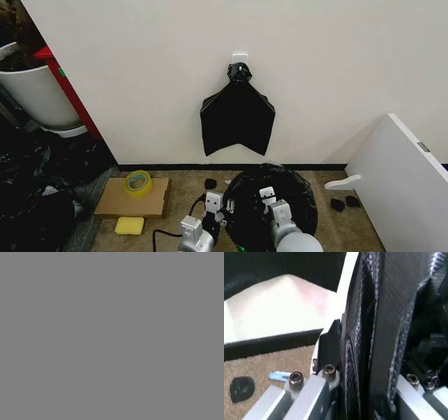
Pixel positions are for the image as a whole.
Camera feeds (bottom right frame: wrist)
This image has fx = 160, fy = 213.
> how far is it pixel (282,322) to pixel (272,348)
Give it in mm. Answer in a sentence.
Pixel (282,322) and pixel (272,348) are 84 mm apart.
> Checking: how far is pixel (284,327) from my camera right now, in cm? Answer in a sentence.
Looking through the camera, pixel (284,327) is about 51 cm away.
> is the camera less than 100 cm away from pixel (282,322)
Yes
